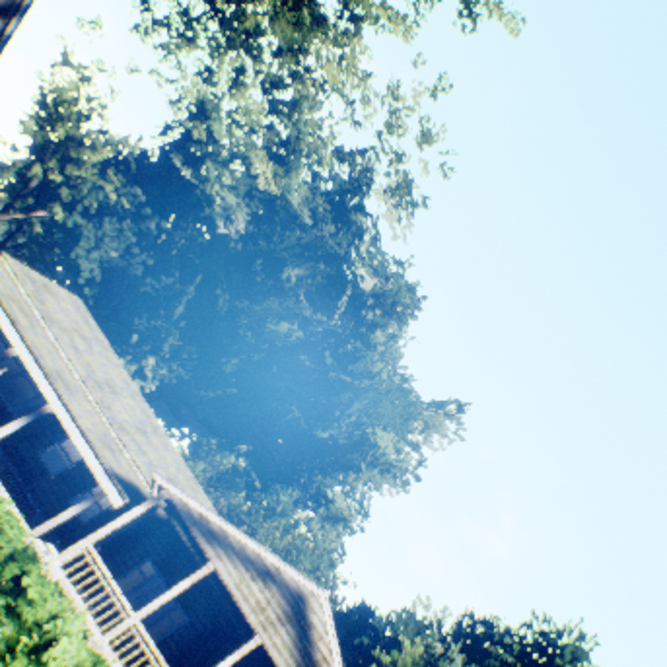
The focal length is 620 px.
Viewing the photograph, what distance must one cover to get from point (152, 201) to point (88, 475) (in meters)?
36.1

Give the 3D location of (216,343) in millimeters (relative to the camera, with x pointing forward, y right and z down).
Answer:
(52452, -9692, 1118)

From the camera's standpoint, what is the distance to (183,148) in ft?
161

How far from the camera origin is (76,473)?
72.7ft

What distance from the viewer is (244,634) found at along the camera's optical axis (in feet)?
69.1

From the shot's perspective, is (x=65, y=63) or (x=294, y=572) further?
(x=65, y=63)

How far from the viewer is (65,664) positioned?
24.3 ft

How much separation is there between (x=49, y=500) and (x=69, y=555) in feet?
18.2

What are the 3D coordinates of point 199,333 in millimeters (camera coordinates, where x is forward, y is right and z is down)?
(54215, -11490, 326)

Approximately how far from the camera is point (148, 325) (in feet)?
153

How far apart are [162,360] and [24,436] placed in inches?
1131

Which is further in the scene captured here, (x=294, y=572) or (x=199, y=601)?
(x=199, y=601)

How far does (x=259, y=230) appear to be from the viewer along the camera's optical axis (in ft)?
175

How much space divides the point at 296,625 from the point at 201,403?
3978cm

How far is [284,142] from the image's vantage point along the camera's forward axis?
52709 mm

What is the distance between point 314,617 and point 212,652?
18.8 feet

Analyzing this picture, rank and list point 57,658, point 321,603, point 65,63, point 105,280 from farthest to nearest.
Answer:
point 105,280, point 65,63, point 321,603, point 57,658

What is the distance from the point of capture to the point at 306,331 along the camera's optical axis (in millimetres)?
50467

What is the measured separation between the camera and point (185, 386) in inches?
2065

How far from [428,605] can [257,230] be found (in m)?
40.9

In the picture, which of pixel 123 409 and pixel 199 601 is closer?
pixel 199 601

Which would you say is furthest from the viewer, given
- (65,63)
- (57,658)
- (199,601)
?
(65,63)

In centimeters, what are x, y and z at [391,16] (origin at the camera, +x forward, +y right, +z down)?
(1723, 154, -812)
